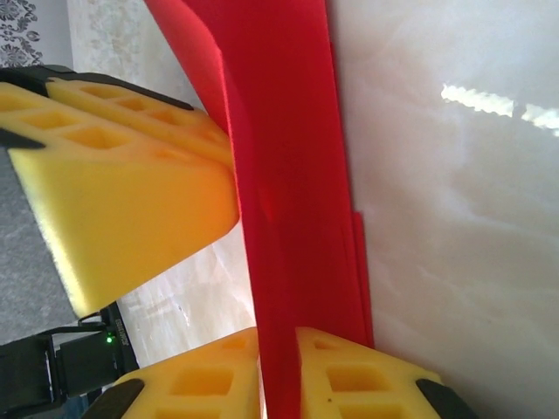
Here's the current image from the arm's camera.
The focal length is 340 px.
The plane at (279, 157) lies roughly 5.0 cm from the fingertips.
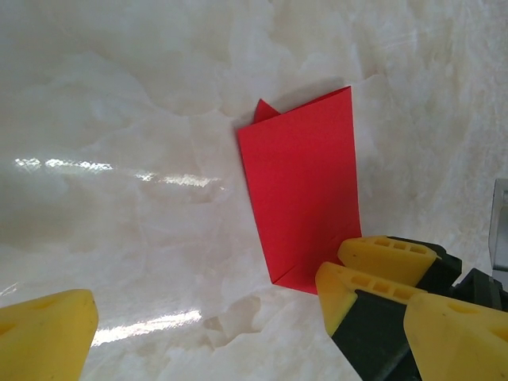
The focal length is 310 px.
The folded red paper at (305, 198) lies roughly 11.5 cm from the fingertips.
